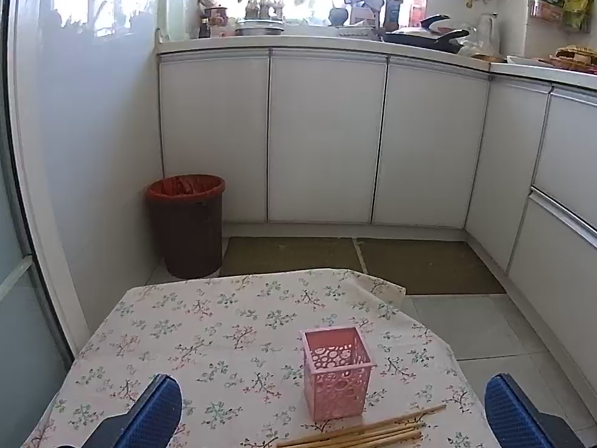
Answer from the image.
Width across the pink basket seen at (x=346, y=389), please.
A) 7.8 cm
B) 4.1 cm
A
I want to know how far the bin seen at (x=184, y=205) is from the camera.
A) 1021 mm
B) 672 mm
A
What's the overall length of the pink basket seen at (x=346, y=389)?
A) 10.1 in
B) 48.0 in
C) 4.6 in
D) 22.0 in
C
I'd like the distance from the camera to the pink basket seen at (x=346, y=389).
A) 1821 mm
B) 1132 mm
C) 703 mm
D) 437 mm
D
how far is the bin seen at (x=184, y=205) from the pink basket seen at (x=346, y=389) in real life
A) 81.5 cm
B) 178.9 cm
A
